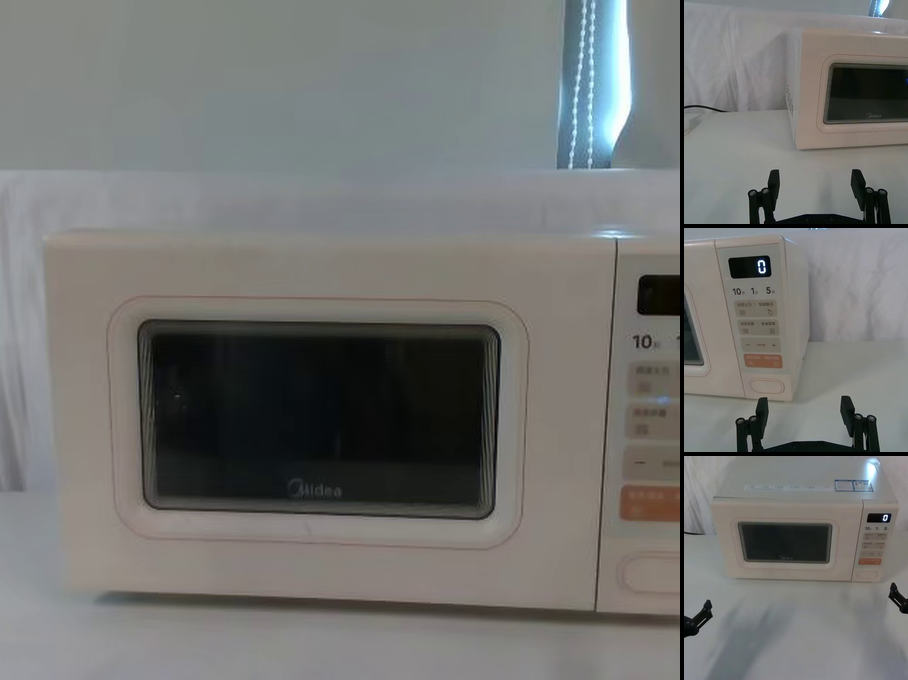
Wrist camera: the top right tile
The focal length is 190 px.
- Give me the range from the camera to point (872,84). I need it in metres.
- 0.356 metres
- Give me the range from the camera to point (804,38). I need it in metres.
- 0.301 metres
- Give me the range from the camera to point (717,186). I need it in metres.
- 0.318 metres
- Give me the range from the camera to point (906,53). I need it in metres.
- 0.331 metres
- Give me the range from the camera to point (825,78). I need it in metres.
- 0.334 metres
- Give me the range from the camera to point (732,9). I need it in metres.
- 0.546 metres
